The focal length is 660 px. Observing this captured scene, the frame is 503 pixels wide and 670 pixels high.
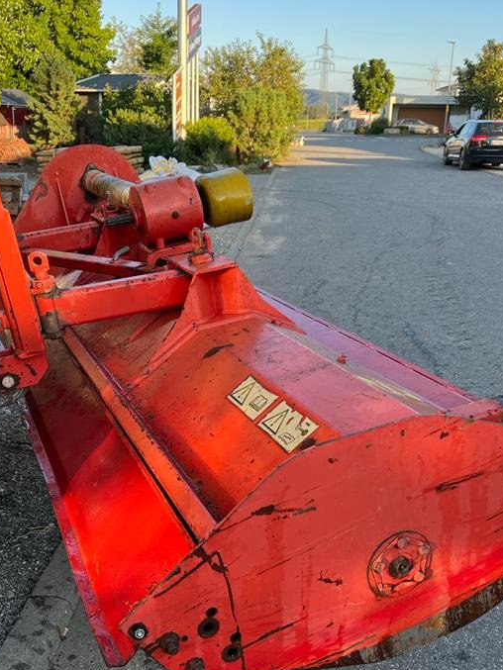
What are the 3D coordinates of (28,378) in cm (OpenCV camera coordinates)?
(-81, 16, 236)

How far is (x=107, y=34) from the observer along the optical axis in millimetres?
34318

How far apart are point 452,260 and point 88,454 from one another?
681 cm

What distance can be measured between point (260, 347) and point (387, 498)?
2.67ft

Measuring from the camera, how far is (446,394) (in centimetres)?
252

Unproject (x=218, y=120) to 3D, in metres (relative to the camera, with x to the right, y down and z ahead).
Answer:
(-0.85, -5.46, 17.07)

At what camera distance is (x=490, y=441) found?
1.69 m

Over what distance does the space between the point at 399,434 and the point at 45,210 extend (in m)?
3.00

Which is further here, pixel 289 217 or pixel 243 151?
pixel 243 151

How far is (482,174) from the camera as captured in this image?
1835cm

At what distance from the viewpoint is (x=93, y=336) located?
304cm

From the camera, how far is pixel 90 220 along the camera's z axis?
3756 mm

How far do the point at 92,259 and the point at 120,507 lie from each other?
1287mm

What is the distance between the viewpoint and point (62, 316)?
2282 mm

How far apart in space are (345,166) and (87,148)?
18.4 meters

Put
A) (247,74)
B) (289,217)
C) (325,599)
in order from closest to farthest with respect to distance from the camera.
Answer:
(325,599) < (289,217) < (247,74)

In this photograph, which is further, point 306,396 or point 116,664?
point 306,396

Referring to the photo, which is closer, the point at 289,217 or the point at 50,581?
the point at 50,581

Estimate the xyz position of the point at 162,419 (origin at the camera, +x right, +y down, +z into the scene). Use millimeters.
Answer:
(-300, 286, 2219)

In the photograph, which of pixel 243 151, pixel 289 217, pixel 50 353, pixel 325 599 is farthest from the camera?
pixel 243 151

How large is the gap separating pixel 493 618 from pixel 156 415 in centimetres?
148

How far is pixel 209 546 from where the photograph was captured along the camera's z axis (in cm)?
145

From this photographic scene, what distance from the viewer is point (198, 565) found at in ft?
4.75
